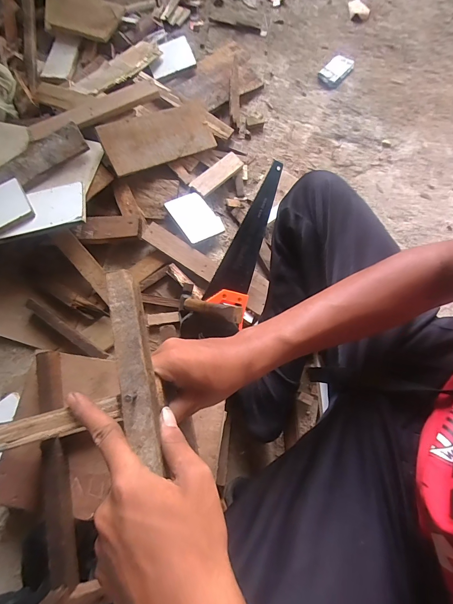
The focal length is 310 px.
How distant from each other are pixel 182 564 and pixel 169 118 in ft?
2.94

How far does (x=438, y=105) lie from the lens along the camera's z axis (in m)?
0.96

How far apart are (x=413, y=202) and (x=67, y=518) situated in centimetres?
105.6

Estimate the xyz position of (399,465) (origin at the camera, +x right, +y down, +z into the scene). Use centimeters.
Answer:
(19.7, 18.6, 35.1)

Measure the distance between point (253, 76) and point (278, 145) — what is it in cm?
25.0

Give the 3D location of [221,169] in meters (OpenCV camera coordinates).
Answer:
(-0.014, -0.361, 0.844)

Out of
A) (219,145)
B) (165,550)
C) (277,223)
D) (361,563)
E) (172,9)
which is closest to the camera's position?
(165,550)

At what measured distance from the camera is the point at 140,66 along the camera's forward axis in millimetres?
884

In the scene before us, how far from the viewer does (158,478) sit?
21.0 centimetres

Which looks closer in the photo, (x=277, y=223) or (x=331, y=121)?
(x=277, y=223)

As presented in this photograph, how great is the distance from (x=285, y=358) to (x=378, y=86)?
3.558ft

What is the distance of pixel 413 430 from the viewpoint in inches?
14.11

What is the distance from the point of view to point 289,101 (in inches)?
37.88

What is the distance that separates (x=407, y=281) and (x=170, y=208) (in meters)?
0.61

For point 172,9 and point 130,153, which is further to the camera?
point 172,9

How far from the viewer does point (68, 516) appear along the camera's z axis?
0.43m

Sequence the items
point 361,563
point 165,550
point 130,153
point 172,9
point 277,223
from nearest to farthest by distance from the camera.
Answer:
point 165,550
point 361,563
point 277,223
point 130,153
point 172,9

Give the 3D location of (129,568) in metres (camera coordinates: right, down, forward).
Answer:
(-0.057, 0.157, 0.182)

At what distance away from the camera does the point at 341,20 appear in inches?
40.65

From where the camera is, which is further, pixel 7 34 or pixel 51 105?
pixel 7 34

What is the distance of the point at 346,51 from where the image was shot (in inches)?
39.56

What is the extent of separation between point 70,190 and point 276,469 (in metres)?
0.72

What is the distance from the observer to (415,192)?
88.8cm
